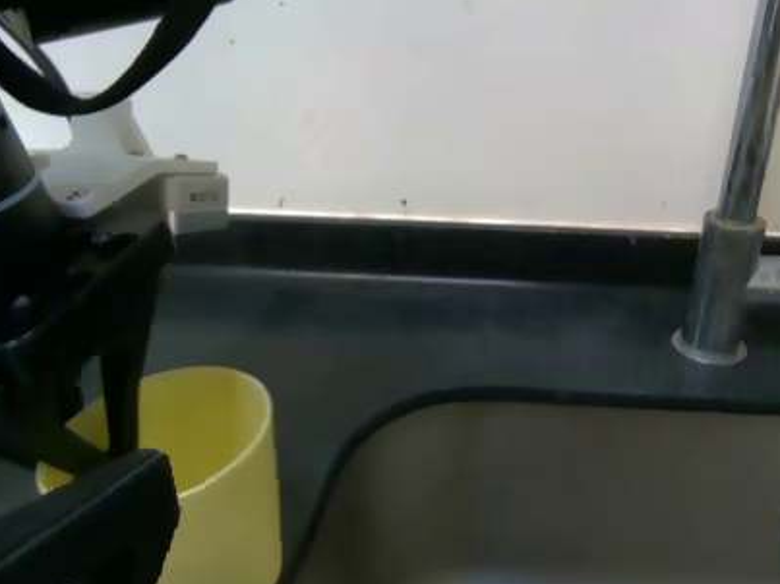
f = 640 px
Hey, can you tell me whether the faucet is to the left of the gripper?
No.

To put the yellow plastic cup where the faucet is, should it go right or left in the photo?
Right.

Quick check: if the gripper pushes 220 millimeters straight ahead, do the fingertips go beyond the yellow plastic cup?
Yes.

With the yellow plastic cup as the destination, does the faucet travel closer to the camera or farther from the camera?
Closer.

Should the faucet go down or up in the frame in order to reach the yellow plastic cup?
Down.

